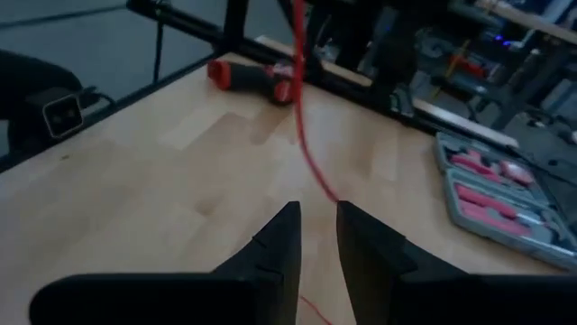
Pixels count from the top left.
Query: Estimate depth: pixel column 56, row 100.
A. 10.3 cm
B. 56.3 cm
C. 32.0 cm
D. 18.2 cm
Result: C.
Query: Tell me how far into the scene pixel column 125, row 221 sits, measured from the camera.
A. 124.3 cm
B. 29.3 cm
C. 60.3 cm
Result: B.
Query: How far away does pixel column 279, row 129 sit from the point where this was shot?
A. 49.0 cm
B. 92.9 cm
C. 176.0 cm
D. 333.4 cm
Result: A.
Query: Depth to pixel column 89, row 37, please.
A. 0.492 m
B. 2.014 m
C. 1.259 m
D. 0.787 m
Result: B.
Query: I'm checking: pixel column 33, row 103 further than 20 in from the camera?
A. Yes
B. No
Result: B.
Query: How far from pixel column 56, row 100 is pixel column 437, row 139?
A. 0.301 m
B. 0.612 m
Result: B.
